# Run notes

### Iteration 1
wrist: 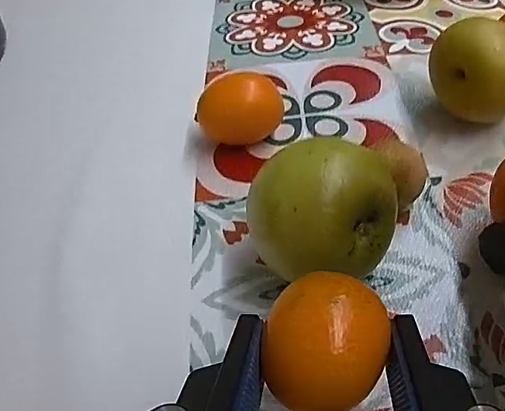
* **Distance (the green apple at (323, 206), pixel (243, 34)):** 179mm
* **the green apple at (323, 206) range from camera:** 136mm
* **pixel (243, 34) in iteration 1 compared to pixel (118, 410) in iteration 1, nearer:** pixel (118, 410) in iteration 1

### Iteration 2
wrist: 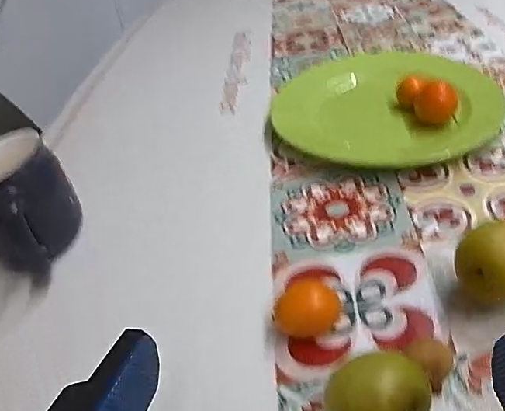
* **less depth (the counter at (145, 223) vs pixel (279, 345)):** pixel (279, 345)

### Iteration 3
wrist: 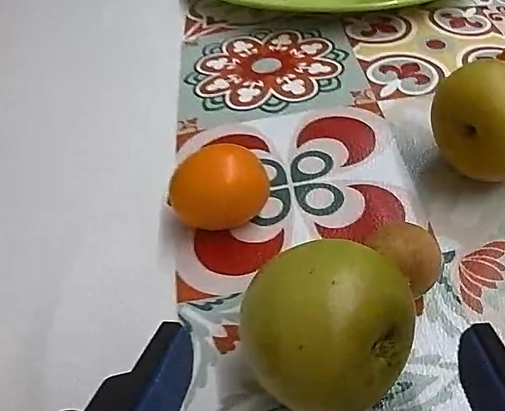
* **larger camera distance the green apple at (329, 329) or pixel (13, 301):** pixel (13, 301)
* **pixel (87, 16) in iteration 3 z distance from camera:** 347mm
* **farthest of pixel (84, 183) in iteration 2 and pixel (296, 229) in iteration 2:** pixel (84, 183) in iteration 2

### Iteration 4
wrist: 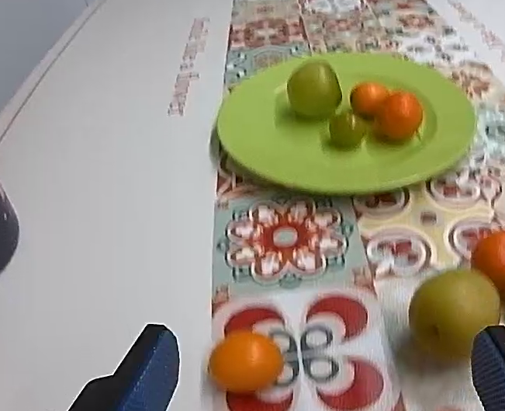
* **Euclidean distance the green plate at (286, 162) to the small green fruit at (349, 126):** 57mm
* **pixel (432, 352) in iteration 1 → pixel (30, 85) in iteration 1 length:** 277mm
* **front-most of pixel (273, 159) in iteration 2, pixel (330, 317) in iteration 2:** pixel (330, 317) in iteration 2
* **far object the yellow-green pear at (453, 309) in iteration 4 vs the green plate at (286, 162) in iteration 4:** the green plate
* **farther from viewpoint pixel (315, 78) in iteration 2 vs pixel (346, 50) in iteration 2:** pixel (346, 50) in iteration 2
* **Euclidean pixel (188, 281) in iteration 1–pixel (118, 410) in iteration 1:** 55mm
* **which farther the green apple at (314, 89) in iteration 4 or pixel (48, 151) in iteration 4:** pixel (48, 151) in iteration 4
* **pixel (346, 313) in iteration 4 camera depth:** 269mm
